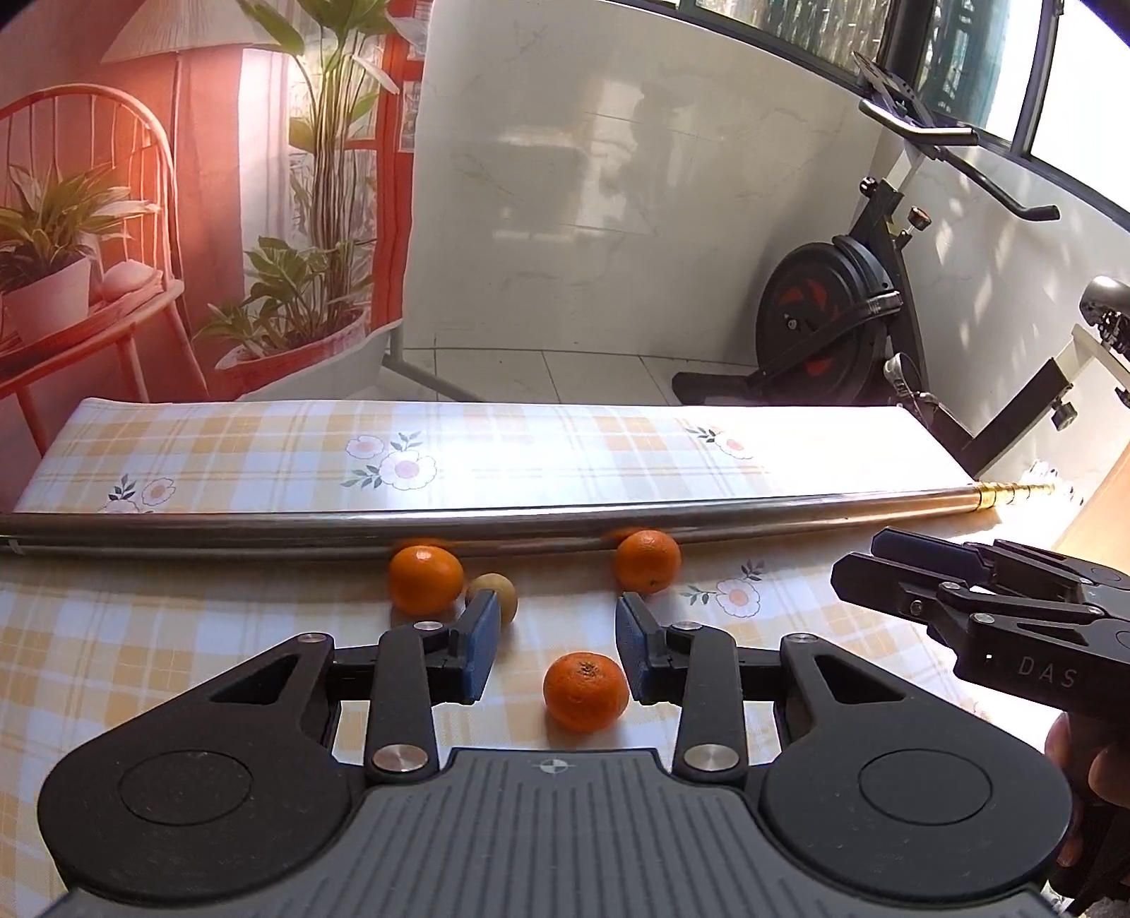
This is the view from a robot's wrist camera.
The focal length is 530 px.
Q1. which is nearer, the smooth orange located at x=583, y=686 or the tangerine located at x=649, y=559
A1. the smooth orange

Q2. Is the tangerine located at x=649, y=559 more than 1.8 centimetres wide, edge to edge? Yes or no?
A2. yes

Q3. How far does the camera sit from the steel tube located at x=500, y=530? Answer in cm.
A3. approximately 28.5 centimetres

